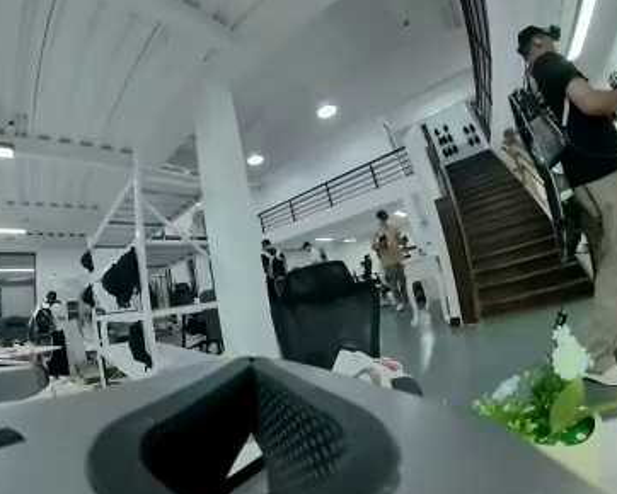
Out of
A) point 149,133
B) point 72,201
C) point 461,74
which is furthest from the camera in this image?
point 461,74

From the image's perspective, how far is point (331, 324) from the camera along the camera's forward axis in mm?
1141

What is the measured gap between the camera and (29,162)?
181.5cm

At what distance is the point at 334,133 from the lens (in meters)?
7.658

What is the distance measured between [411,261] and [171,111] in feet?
9.744

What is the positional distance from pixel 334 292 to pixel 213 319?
1109 millimetres

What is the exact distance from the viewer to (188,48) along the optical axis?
1502 mm

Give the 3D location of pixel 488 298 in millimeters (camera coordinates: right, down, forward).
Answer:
(1904, 547, 2523)

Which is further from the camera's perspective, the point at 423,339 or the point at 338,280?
the point at 423,339

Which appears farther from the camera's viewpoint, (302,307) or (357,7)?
(357,7)

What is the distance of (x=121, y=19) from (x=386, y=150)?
6919 mm

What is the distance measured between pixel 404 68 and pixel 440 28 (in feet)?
4.439

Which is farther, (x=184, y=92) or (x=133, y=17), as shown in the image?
(x=184, y=92)

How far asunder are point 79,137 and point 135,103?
32.18 inches

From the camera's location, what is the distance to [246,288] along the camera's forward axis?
1461mm

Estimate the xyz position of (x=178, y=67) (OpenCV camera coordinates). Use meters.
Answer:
(-1.002, -1.473, 1.634)

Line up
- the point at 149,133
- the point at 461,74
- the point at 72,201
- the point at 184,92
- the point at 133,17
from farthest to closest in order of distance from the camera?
the point at 461,74 → the point at 72,201 → the point at 149,133 → the point at 184,92 → the point at 133,17

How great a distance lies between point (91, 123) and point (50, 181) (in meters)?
1.424

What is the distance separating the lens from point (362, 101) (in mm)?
6640

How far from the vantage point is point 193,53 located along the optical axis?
61.42 inches

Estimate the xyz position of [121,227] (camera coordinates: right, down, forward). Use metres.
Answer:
(-1.733, -0.175, 2.007)

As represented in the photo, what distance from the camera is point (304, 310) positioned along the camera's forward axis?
1.191 metres

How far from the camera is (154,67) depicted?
1535 millimetres
